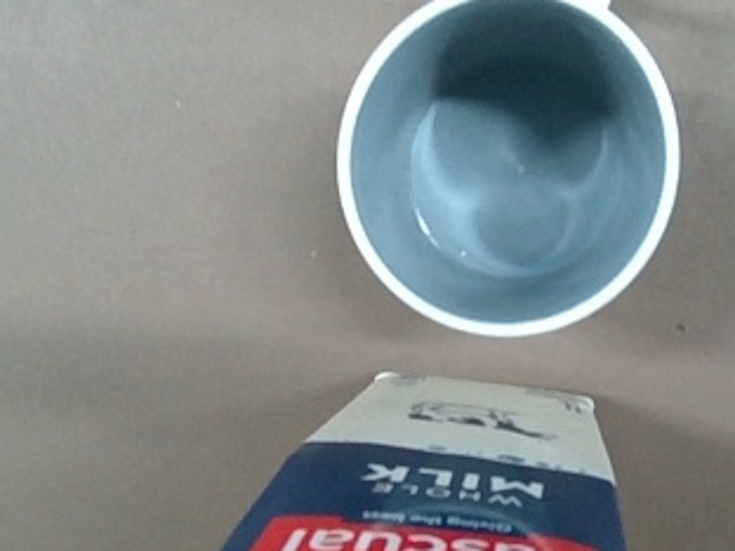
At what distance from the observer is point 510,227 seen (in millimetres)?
308

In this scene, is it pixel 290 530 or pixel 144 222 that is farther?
pixel 144 222

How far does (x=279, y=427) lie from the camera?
1.102 ft

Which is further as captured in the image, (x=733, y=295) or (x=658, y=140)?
(x=733, y=295)

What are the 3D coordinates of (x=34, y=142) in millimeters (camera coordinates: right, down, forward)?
(-115, -45, 343)

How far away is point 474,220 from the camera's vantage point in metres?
0.310

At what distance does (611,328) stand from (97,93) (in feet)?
0.640

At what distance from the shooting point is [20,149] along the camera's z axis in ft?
1.130

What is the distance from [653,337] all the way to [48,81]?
0.228m

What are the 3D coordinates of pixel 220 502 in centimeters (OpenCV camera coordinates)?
(-5.4, 8.5, 34.3)

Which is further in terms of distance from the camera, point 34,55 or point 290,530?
point 34,55

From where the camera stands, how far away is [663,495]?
0.311m

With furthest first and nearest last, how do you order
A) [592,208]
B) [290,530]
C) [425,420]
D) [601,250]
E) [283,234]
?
[283,234]
[592,208]
[601,250]
[425,420]
[290,530]

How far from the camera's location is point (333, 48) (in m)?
0.319

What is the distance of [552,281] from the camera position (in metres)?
0.280

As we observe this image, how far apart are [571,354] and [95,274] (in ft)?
0.566

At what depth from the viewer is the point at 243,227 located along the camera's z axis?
0.331 m

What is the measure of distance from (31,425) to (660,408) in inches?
9.13

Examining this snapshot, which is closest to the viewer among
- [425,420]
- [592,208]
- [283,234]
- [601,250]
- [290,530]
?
[290,530]

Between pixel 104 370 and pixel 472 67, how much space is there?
172 mm

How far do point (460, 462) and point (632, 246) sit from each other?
0.284ft

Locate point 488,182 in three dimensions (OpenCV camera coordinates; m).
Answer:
(0.041, -0.031, 0.308)

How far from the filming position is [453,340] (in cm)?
32.0
